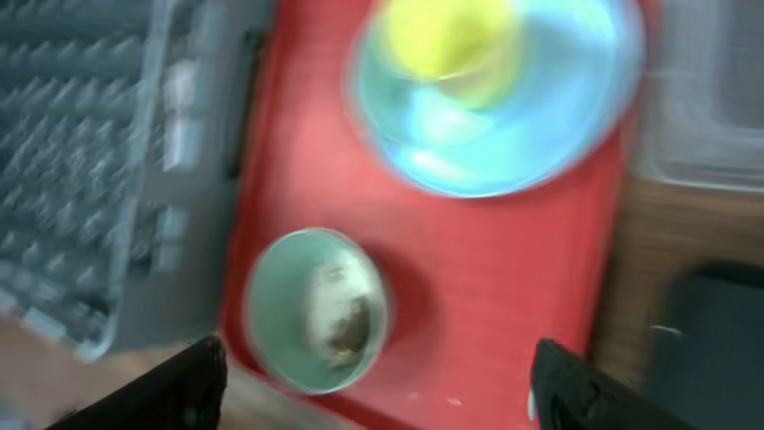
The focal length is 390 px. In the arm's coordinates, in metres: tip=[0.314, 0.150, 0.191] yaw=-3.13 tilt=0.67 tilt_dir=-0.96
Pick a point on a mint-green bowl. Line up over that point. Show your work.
Mint-green bowl: at (293, 363)
Where the gripper would land: (494, 290)
Gap right in the picture ≈ -0.158 m
Gap up in the picture ≈ -0.063 m
Picture right, in the arm's axes = (cos(yaw), sin(yaw)) = (cos(-3.13), sin(-3.13)) = (-1.000, -0.012)
Picture up, in the arm's axes = (-sin(yaw), cos(yaw)) = (0.012, -1.000)
Move = gap right · picture right + gap up · picture up = -0.158 · (-1.000, -0.012) + (-0.063) · (0.012, -1.000) = (0.157, 0.065) m
New position = tip + move = (0.314, 0.150) + (0.157, 0.065) = (0.471, 0.215) m
Length of the move = √(0.157² + 0.065²) = 0.170 m
Lined up already (within 0.02 m)? 0.170 ≥ 0.02, so no
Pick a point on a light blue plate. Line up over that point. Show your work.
Light blue plate: at (466, 153)
Where the gripper would land: (494, 290)
Gap right in the picture ≈ -0.017 m
Gap up in the picture ≈ 0.100 m
Picture right, in the arm's axes = (cos(yaw), sin(yaw)) = (cos(-3.13), sin(-3.13)) = (-1.000, -0.012)
Picture up, in the arm's axes = (-sin(yaw), cos(yaw)) = (0.012, -1.000)
Move = gap right · picture right + gap up · picture up = -0.017 · (-1.000, -0.012) + 0.100 · (0.012, -1.000) = (0.018, -0.100) m
New position = tip + move = (0.314, 0.150) + (0.018, -0.100) = (0.332, 0.050) m
Length of the move = √(0.018² + (-0.100)²) = 0.102 m
Lined up already (within 0.02 m)? 0.102 ≥ 0.02, so no
